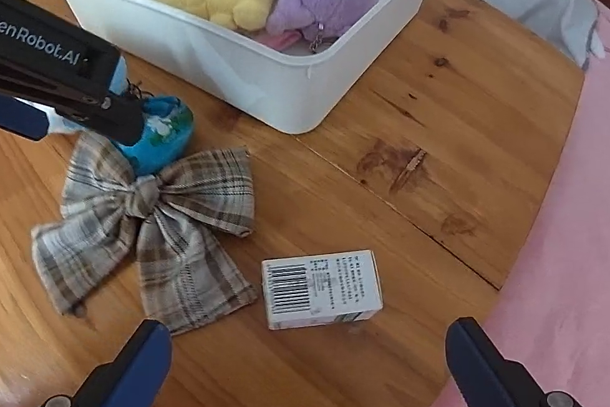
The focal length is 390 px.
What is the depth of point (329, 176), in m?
0.263
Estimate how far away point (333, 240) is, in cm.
24.4
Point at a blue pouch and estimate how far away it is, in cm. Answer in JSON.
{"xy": [160, 142], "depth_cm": 23.0}
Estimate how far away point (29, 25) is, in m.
0.087
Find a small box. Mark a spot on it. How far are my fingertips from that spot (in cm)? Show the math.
Where the fingertips would meet: pixel (311, 322), depth ≈ 12.9 cm
Small box: pixel (322, 289), depth ≈ 18.6 cm
Ahead = object depth - fingertip depth = 18.6 - 12.9 = 5.7 cm
Right of the fingertips ≈ 0.6 cm
Down from the fingertips ≈ -0.1 cm
Straight-line distance = √(ahead² + right² + down²) = √(5.7² + 0.6² + (-0.1)²) = 5.7 cm
